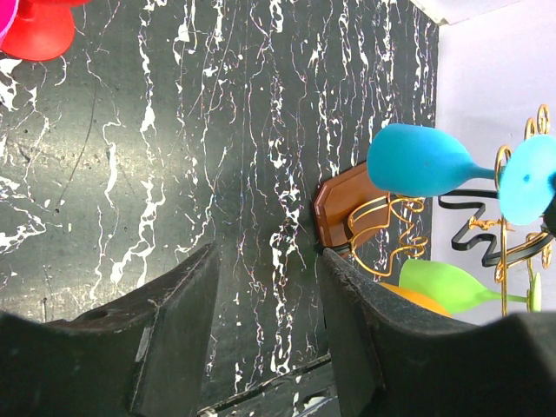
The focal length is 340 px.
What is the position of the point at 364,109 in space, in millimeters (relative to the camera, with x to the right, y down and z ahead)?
(170, -185, 623)

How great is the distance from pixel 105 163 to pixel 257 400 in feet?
1.228

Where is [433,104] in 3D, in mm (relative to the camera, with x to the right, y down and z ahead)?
(391, -258, 820)

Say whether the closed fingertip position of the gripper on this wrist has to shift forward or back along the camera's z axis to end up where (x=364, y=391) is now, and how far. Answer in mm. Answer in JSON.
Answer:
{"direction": "back", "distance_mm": 74}

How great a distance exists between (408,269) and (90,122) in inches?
18.18

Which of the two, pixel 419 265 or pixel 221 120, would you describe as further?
pixel 419 265

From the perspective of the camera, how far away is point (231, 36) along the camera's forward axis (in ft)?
1.386

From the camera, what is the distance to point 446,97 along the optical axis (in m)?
0.850

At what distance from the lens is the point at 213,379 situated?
425mm

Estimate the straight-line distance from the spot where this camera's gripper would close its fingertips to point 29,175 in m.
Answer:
0.254

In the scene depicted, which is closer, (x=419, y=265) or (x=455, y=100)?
(x=419, y=265)

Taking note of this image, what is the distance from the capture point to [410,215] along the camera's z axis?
76.2 centimetres

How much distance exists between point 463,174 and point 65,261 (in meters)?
0.384

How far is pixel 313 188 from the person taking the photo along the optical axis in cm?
53.6

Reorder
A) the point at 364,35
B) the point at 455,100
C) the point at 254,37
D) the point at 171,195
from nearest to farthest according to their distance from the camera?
the point at 171,195 < the point at 254,37 < the point at 364,35 < the point at 455,100

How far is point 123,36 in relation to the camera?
1.103 feet

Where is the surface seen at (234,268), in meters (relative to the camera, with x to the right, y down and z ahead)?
(-0.048, 0.073, 0.439)

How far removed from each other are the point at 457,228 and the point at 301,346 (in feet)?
1.721

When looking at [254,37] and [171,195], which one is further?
[254,37]

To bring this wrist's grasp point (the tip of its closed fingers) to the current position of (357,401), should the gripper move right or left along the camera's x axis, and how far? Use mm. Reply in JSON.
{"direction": "right", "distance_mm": 22}

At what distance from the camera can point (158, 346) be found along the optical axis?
0.238ft

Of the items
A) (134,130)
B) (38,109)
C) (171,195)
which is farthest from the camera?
(171,195)

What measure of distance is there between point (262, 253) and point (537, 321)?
44.2 centimetres

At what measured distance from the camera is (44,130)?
0.295 meters

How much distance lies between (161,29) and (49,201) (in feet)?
0.695

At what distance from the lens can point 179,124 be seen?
38.1 cm

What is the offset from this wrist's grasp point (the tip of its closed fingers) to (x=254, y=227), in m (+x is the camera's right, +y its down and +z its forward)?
(-0.021, 0.003, 0.310)
